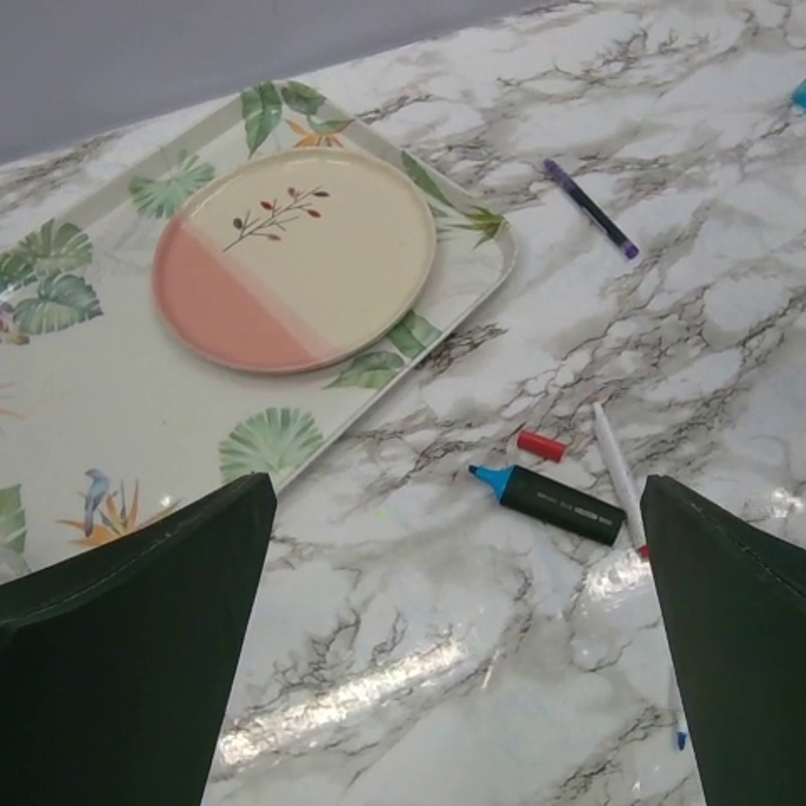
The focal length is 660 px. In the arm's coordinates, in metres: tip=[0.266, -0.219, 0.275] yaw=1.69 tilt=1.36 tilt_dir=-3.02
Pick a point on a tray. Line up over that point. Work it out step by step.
Tray: at (86, 423)
Going straight down, the gripper lands at: (486, 652)
Error right in the picture ≈ -0.272 m
Error up in the picture ≈ 0.145 m
Picture right, in the arm's axes = (cos(yaw), sin(yaw)) = (cos(1.69), sin(1.69)) = (-0.119, 0.993)
Picture up, in the arm's axes = (-sin(yaw), cos(yaw)) = (-0.993, -0.119)
Move = error right · picture right + error up · picture up = -0.272 · (-0.119, 0.993) + 0.145 · (-0.993, -0.119) = (-0.112, -0.287) m
Goal = tip + move = (0.266, -0.219) + (-0.112, -0.287) = (0.154, -0.506) m
Length of the move = √((-0.112)² + (-0.287)²) = 0.308 m
Lined up already (within 0.02 m)? 0.308 ≥ 0.02, so no
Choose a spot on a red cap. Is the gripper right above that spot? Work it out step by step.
Red cap: at (534, 444)
Going straight down, the gripper lands at: (486, 652)
Error right in the picture ≈ 0.032 m
Error up in the picture ≈ 0.125 m
Picture right, in the arm's axes = (cos(yaw), sin(yaw)) = (cos(1.69), sin(1.69)) = (-0.119, 0.993)
Picture up, in the arm's axes = (-sin(yaw), cos(yaw)) = (-0.993, -0.119)
Move = error right · picture right + error up · picture up = 0.032 · (-0.119, 0.993) + 0.125 · (-0.993, -0.119) = (-0.128, 0.017) m
Goal = tip + move = (0.266, -0.219) + (-0.128, 0.017) = (0.138, -0.202) m
Length of the move = √((-0.128)² + 0.017²) = 0.129 m
Lined up (within 0.02 m)? 0.129 ≥ 0.02, so no
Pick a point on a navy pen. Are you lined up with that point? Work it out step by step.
Navy pen: at (571, 188)
Going straight down, the gripper lands at: (486, 652)
Error right in the picture ≈ 0.068 m
Error up in the picture ≈ 0.342 m
Picture right, in the arm's axes = (cos(yaw), sin(yaw)) = (cos(1.69), sin(1.69)) = (-0.119, 0.993)
Picture up, in the arm's axes = (-sin(yaw), cos(yaw)) = (-0.993, -0.119)
Move = error right · picture right + error up · picture up = 0.068 · (-0.119, 0.993) + 0.342 · (-0.993, -0.119) = (-0.348, 0.027) m
Goal = tip + move = (0.266, -0.219) + (-0.348, 0.027) = (-0.082, -0.192) m
Length of the move = √((-0.348)² + 0.027²) = 0.349 m
Lined up (within 0.02 m)? 0.349 ≥ 0.02, so no
